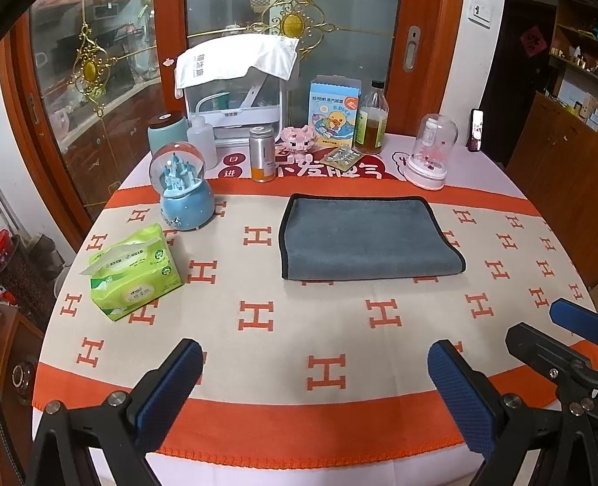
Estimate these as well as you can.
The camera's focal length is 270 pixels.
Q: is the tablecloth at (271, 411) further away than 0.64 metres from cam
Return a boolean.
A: False
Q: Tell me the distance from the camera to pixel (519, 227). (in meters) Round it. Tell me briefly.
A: Roughly 0.50 metres.
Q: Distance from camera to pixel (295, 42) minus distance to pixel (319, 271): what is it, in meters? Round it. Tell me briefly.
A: Around 0.17 metres deeper.
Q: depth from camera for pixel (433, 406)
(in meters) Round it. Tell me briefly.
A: Roughly 0.25 metres.
